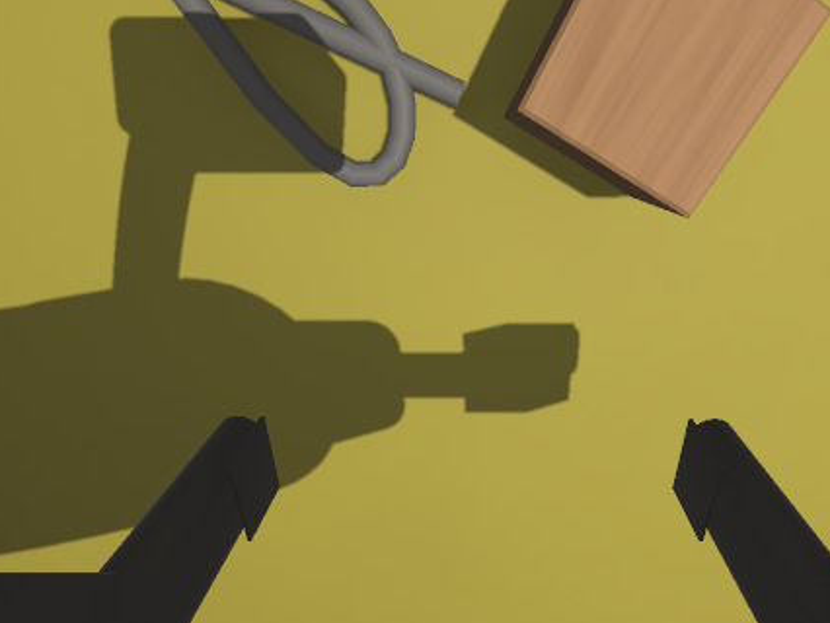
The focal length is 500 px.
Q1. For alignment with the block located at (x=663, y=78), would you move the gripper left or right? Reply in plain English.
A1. For alignment with the block located at (x=663, y=78), the direction of travel is right.

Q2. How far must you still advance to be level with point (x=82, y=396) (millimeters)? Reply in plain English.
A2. Projected onto the approach axis, the distance from the fingertips to point (x=82, y=396) comes to 56 mm.

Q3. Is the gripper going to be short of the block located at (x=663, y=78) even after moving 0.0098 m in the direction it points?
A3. yes

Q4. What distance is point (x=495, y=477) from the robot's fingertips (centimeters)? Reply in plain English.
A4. Distance from the claw tips to point (x=495, y=477) is estimated at 8.0 cm.

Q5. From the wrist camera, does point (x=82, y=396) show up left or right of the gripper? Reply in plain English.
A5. Relative to my fingers, point (x=82, y=396) is on my left.

